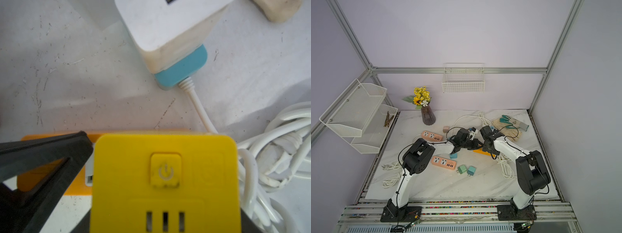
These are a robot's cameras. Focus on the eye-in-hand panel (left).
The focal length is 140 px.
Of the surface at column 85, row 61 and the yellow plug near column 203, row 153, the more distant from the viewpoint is the surface at column 85, row 61.
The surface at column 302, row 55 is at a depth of 6 inches.
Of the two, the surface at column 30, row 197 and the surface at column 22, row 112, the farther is the surface at column 22, row 112.
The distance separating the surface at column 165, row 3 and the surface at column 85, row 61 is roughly 5 inches.
